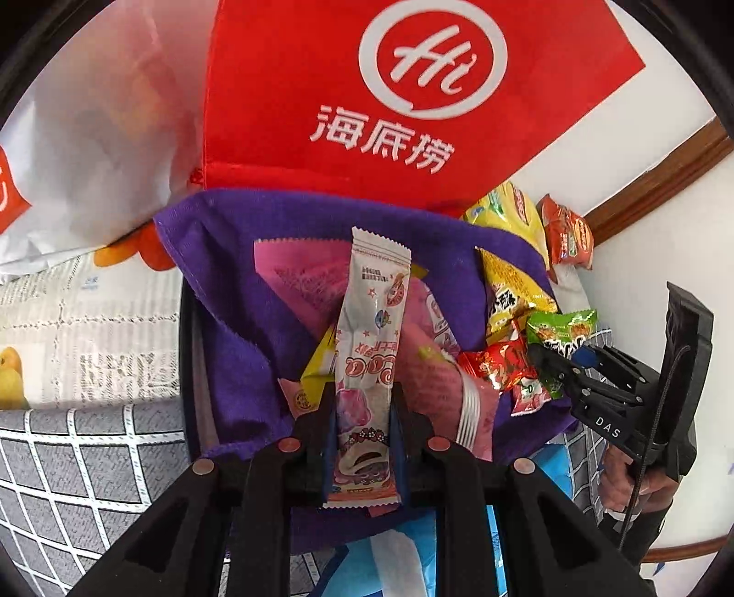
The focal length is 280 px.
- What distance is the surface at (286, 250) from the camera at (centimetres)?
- 13.7 cm
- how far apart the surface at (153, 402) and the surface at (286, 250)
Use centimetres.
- 11.3 cm
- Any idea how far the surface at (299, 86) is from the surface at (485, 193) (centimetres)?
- 17.1 cm
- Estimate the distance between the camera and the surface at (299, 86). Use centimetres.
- 10.6 cm
